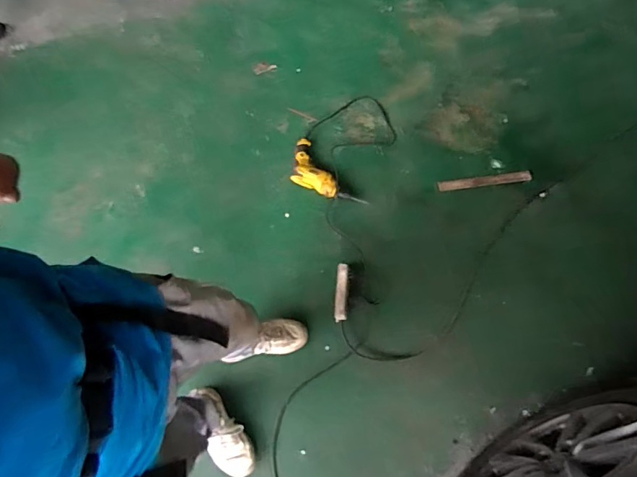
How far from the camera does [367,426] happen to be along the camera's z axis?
130.0cm

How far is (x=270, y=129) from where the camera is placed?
1652 mm

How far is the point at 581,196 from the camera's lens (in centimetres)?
157.6

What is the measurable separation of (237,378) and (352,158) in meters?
0.839

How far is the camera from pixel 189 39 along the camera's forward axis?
5.924 ft

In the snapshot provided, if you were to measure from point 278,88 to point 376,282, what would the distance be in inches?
33.70

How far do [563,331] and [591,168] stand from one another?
661mm

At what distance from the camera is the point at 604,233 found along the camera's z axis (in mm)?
1534

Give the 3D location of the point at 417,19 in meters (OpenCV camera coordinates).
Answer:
(0.417, -0.922, 1.829)

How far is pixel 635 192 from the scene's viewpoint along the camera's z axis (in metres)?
1.594

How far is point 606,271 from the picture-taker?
1.494m

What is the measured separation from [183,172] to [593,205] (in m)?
1.499

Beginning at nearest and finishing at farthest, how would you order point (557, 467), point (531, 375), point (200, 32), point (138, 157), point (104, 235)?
point (557, 467), point (531, 375), point (104, 235), point (138, 157), point (200, 32)

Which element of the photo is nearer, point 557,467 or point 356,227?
point 557,467

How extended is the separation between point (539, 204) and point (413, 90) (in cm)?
68.0

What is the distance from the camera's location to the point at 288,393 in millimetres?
1318

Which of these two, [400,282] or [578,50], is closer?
[400,282]

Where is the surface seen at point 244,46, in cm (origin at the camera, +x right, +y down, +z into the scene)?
(-30.0, -78.8, 180.2)

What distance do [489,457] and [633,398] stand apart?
390 millimetres

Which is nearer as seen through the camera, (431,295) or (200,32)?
(431,295)

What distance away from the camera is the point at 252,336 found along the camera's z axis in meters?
0.887

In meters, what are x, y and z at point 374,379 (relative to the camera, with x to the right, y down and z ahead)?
(0.173, 0.432, 1.333)

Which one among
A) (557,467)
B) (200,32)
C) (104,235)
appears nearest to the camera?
(557,467)
